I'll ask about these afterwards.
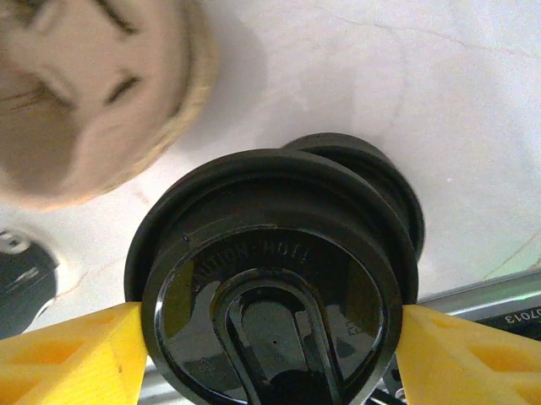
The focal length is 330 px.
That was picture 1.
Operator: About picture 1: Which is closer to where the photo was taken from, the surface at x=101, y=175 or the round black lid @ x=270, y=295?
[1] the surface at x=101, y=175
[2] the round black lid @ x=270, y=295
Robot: 2
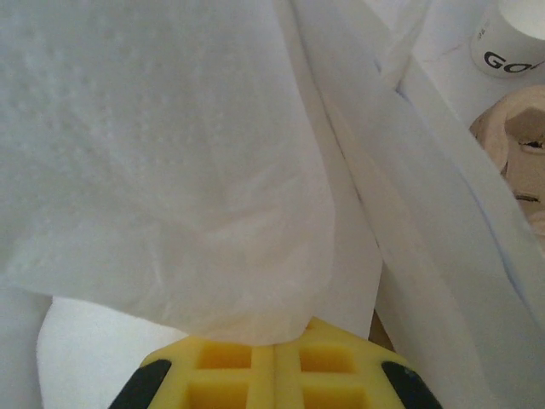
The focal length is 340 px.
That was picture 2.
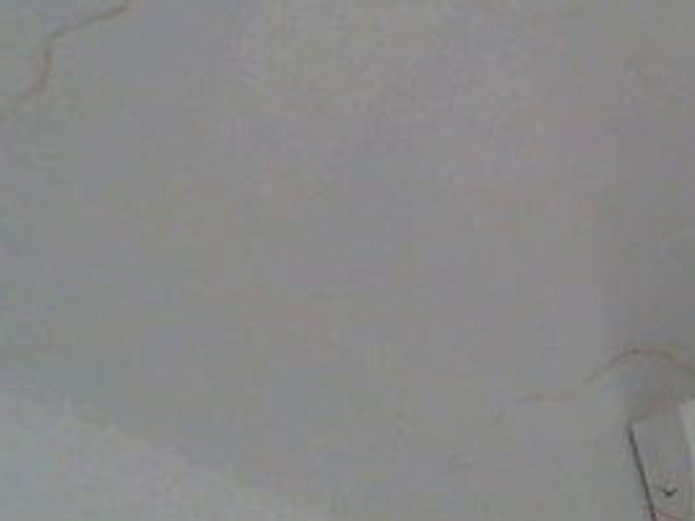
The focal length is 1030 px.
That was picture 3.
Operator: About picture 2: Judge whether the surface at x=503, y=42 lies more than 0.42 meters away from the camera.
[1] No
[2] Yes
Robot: 1
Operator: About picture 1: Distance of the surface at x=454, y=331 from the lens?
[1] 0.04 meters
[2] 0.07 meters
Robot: 2
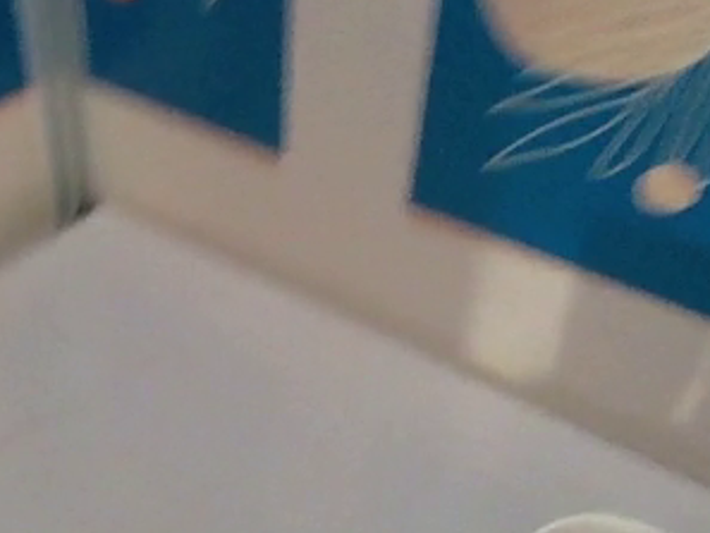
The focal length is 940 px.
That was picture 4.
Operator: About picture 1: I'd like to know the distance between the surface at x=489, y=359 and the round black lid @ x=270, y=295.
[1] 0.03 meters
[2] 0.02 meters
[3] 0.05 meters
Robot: 3
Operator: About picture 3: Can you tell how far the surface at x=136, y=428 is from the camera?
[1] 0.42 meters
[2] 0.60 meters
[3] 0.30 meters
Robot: 3
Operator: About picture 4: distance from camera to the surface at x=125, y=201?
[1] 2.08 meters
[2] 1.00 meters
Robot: 2
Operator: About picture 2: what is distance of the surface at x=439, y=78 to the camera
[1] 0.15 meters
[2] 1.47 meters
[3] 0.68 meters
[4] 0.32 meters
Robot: 4
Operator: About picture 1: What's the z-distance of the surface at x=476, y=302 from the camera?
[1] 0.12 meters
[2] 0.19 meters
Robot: 2
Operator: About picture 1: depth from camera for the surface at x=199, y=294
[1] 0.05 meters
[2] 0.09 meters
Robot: 2
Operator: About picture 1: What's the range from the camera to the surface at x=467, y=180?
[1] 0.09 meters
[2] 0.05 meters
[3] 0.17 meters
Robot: 3
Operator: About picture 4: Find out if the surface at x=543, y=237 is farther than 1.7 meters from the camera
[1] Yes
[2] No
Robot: 2
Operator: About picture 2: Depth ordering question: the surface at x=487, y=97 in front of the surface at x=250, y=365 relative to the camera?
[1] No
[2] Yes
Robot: 1
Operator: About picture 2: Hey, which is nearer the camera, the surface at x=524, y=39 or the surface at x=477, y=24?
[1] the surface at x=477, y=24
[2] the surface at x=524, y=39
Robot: 2
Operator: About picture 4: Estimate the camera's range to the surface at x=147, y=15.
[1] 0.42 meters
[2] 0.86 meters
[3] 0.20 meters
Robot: 2
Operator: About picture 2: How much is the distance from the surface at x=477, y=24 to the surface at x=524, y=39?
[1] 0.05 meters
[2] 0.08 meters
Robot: 2
